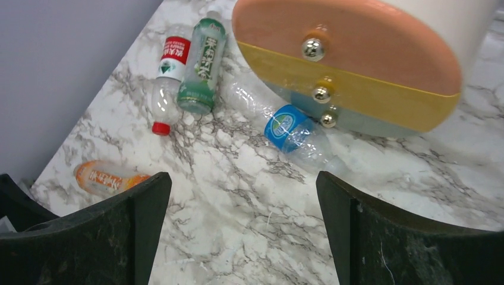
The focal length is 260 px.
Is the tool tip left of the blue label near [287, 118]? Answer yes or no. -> Yes
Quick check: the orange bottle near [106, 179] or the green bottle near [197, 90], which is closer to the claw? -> The green bottle
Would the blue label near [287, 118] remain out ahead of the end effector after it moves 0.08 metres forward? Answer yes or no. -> Yes
